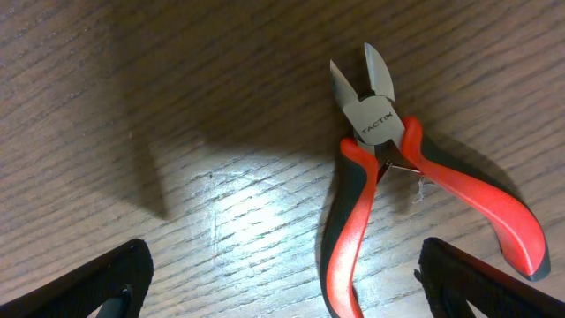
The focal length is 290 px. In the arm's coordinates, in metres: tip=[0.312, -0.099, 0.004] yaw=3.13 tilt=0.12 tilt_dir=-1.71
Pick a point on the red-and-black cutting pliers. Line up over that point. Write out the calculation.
Red-and-black cutting pliers: pixel (381, 129)
Where the gripper would land: (279, 233)
Offset right in the picture ≈ 0.031 m
Offset up in the picture ≈ 0.044 m
Picture right, in the arm's axes = (cos(yaw), sin(yaw)) = (cos(3.13), sin(3.13)) = (-1.000, 0.012)
Picture up, in the arm's axes = (-sin(yaw), cos(yaw)) = (-0.012, -1.000)
Move = offset right × picture right + offset up × picture up = 0.031 × (-1.000, 0.012) + 0.044 × (-0.012, -1.000) = (-0.032, -0.044) m
Target = tip + move = (0.312, -0.099) + (-0.032, -0.044) = (0.280, -0.143) m
Length of the move = √((-0.032)² + (-0.044)²) = 0.054 m
Lined up before the move (within 0.02 m)? 0.054 ≥ 0.02, so no
